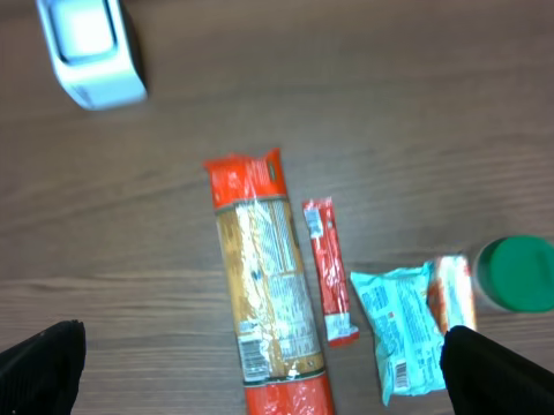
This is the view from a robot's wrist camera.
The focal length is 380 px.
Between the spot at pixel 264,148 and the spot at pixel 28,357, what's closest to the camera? spot at pixel 28,357
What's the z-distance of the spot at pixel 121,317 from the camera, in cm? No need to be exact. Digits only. 42
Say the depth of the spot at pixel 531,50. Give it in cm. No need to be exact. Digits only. 45
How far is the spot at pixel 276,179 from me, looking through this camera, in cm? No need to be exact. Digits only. 41
